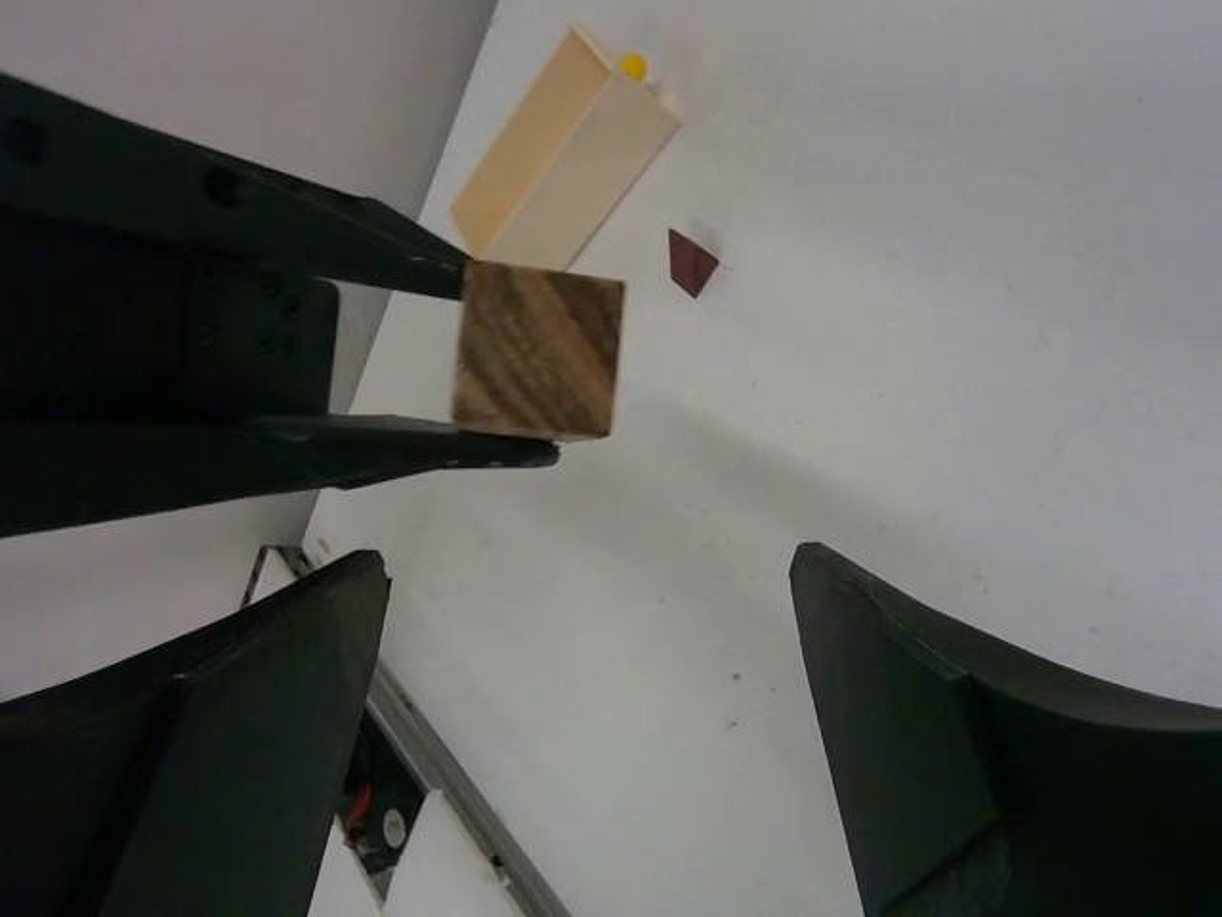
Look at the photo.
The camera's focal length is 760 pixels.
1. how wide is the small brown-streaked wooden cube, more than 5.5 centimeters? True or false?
false
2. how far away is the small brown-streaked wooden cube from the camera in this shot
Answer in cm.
14.1 centimeters
